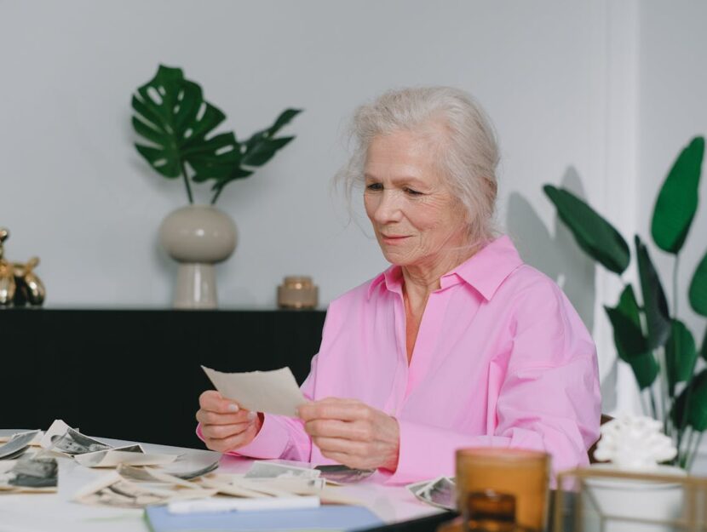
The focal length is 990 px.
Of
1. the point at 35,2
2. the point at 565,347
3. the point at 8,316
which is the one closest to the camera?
the point at 565,347

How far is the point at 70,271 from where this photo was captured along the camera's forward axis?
11.9 feet

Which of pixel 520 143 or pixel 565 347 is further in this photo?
pixel 520 143

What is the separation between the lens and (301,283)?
141 inches

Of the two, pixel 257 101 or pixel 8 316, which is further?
pixel 257 101

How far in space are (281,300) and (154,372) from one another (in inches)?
22.9

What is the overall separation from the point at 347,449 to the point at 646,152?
2805mm

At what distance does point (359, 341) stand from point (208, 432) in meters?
0.41

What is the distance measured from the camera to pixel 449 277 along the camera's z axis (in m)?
1.89

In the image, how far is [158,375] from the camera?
10.5 feet

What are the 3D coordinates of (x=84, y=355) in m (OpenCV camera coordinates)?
(-0.85, 0.28, 3.14)

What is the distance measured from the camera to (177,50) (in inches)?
149

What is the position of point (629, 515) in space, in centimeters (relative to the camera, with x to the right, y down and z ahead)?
(26, 23, 92)

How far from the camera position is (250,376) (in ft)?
4.45

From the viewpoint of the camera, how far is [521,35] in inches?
155

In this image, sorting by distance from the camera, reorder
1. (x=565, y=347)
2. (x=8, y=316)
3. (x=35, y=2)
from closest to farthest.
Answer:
1. (x=565, y=347)
2. (x=8, y=316)
3. (x=35, y=2)

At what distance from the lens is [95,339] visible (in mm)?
3150

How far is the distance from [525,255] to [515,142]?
1.47 ft

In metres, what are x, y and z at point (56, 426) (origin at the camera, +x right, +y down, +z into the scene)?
(-0.54, 0.29, 1.79)

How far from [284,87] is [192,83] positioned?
582mm

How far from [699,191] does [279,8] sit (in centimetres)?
177

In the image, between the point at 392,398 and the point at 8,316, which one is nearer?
the point at 392,398

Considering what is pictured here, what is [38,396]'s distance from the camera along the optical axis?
3.07 metres
